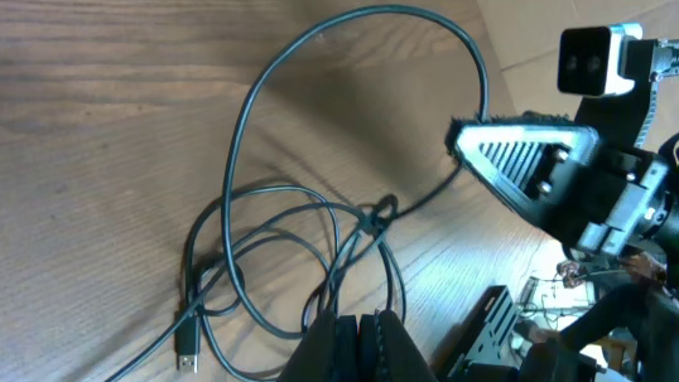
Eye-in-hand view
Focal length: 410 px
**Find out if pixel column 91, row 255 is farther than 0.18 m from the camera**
yes

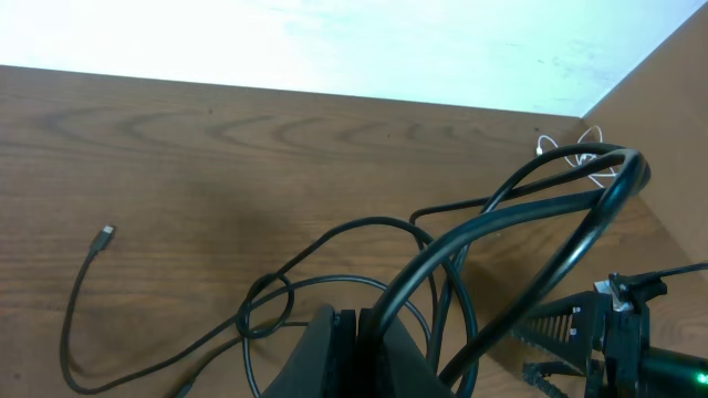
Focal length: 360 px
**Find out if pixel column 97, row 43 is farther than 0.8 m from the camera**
no

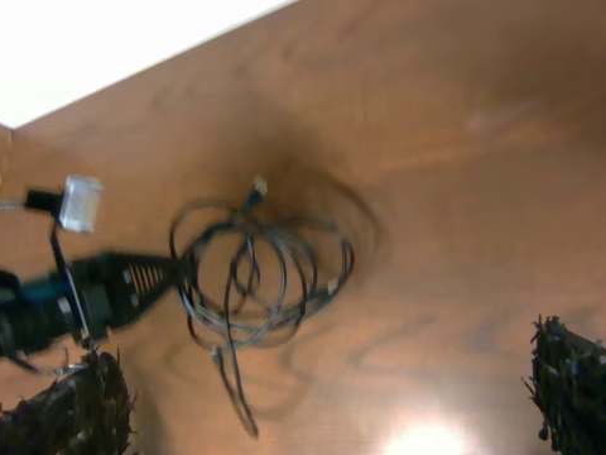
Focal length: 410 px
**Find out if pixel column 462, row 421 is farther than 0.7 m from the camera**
no

